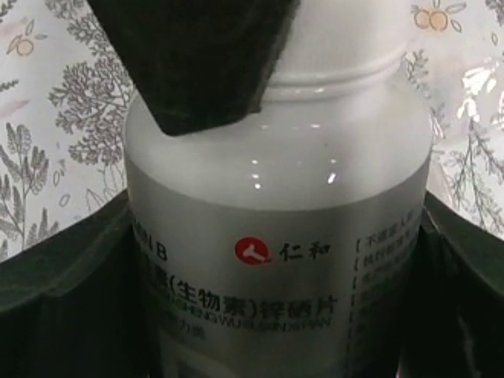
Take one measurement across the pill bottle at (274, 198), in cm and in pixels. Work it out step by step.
Physical span ≈ 4.6 cm
Edge pixels: (129, 198), (423, 198)
Apparent span = 423 − 129 = 294 px
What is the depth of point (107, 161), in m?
0.263
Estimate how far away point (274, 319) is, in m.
0.087
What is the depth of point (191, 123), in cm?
7.8
